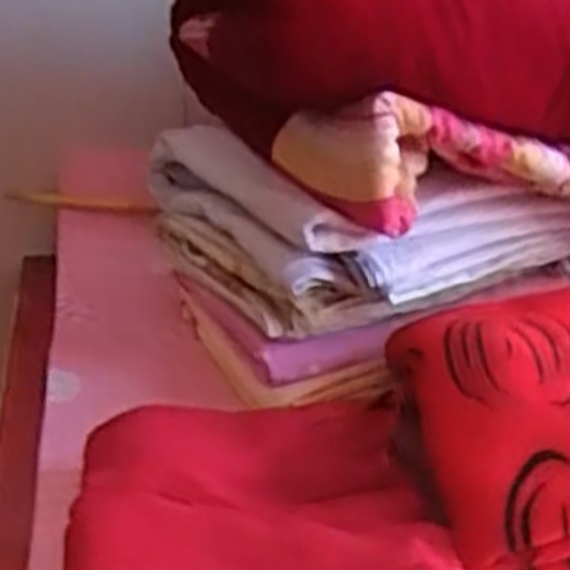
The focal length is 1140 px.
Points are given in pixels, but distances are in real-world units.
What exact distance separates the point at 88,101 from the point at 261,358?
1.263ft

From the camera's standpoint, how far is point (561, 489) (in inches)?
23.49

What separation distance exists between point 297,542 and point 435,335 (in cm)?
19.6

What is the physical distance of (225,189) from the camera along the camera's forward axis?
0.864m

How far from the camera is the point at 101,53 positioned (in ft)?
3.443

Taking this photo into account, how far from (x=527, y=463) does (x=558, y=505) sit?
0.126ft

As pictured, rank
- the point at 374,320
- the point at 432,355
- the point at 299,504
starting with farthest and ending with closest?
1. the point at 374,320
2. the point at 432,355
3. the point at 299,504

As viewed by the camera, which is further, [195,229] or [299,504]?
[195,229]

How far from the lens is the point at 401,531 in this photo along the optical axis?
61.0 centimetres

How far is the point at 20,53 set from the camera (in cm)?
107.3

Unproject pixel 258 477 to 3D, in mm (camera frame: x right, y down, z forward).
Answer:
(-16, 117, 692)

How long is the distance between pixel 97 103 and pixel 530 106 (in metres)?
0.454

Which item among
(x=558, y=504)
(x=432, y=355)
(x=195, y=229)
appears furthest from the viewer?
(x=195, y=229)

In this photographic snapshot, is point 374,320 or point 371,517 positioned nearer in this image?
point 371,517

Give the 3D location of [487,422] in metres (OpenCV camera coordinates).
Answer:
(0.117, 0.080, 0.651)

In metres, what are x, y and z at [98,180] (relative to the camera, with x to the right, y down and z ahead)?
(-0.180, -0.102, 1.121)

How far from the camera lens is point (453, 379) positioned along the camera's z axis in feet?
2.267

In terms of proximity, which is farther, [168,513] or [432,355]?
[432,355]

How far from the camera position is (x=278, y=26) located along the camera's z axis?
2.670 feet

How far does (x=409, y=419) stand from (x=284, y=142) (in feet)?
0.730

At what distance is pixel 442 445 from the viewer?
0.648 meters

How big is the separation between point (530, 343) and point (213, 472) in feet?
0.705

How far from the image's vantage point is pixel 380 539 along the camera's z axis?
0.609 m
